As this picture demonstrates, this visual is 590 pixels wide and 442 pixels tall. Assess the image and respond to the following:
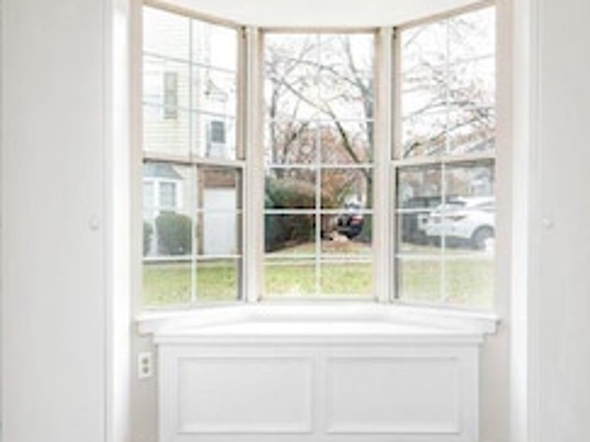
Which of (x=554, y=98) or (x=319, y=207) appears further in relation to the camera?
(x=319, y=207)

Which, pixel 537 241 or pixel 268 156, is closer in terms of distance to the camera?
pixel 537 241

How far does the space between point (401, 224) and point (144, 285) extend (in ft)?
4.62

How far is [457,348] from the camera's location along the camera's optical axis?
11.8 ft

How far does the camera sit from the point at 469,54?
3823mm

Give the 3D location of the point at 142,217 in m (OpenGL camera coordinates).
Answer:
(-0.75, 0.02, -3.72)

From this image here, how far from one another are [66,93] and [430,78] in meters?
1.86

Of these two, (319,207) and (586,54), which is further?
(319,207)

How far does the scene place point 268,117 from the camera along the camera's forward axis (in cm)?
419

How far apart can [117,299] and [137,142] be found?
31.1 inches

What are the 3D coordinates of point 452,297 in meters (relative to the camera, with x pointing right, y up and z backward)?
(0.82, -0.40, -3.88)

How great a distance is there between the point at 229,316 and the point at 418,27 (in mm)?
1856

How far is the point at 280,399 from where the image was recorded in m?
3.66

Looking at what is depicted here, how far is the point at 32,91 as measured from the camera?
10.9 feet

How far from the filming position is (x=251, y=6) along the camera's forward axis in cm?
385

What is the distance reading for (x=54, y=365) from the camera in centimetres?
331

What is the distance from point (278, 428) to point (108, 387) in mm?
862

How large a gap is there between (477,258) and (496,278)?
7.0 inches

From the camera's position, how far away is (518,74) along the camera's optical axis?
3440mm

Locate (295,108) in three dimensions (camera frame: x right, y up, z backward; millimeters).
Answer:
(3, 628, -4194)

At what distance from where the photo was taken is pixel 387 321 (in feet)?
13.1
